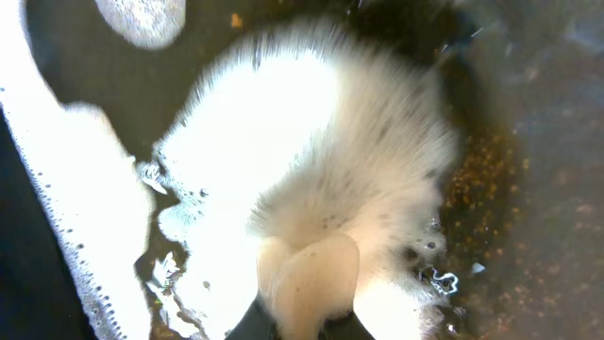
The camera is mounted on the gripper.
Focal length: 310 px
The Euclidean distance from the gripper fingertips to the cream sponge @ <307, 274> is 19 millimetres.
